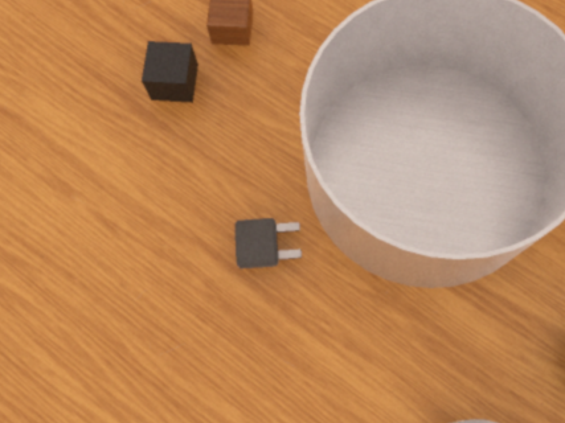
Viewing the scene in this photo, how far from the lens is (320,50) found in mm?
505

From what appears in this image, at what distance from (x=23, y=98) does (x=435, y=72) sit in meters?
0.359

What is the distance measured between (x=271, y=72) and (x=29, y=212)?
0.778 ft

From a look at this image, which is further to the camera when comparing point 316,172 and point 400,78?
point 400,78

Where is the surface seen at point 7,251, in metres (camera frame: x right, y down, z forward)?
(-0.226, 0.033, 0.594)

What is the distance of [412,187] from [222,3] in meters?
0.222

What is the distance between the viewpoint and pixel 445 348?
557 mm

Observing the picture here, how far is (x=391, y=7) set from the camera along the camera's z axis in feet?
1.730

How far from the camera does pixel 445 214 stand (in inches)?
22.93

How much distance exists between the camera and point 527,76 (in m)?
0.564

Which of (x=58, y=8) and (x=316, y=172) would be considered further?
(x=58, y=8)

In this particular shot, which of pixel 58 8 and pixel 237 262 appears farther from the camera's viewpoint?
pixel 58 8

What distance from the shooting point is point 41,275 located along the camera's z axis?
1.926ft

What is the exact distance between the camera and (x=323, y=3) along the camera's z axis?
64.6 centimetres

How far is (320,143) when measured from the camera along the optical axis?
1.983ft

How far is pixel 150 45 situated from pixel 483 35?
26.8cm

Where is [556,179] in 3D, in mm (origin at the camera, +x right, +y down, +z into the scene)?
(208, -25, 557)
